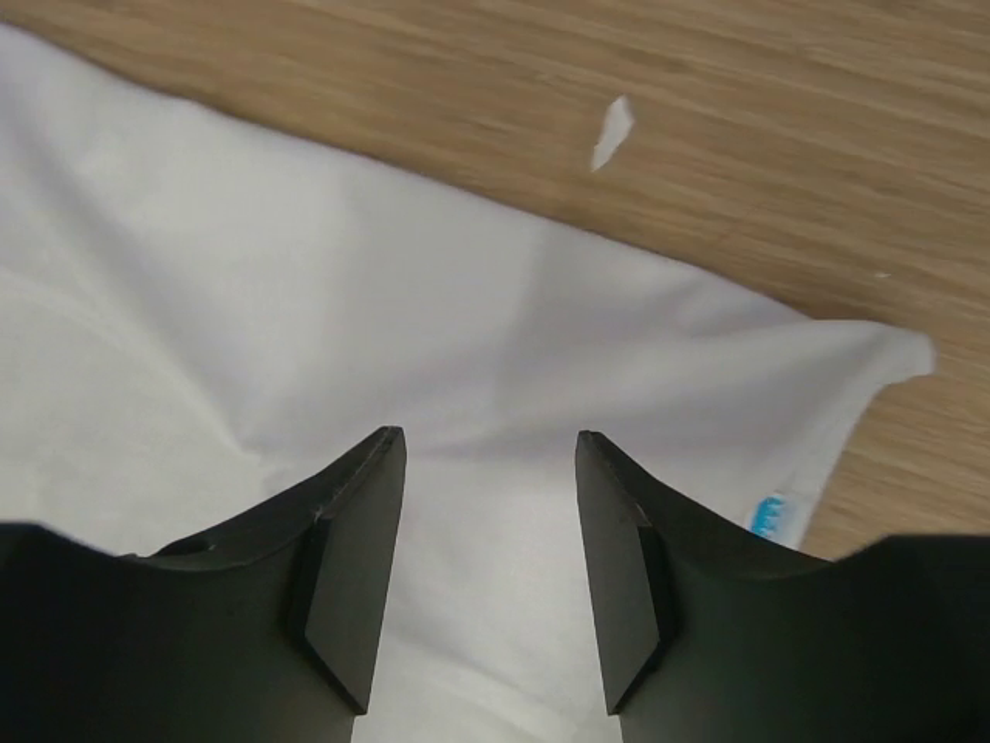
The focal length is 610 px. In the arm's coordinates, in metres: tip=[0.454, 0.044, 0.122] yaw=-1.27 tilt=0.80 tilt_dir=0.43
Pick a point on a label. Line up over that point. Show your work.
Label: pixel (769, 511)
Where the gripper would land: (523, 393)
Gap right in the image ≈ 0.102 m
Gap up in the image ≈ -0.046 m
Image right, in the arm's axes = (cos(yaw), sin(yaw)) = (cos(-1.27), sin(-1.27)) = (0.296, -0.955)
Image up, in the arm's axes = (-sin(yaw), cos(yaw)) = (0.955, 0.296)
Move = gap right × image right + gap up × image up = 0.102 × (0.296, -0.955) + (-0.046) × (0.955, 0.296) = (-0.014, -0.111) m
New position = tip + move = (0.454, 0.044) + (-0.014, -0.111) = (0.440, -0.067) m
Length of the move = √((-0.014)² + (-0.111)²) = 0.112 m
Already lined up (within 0.02 m)? 0.112 ≥ 0.02, so no
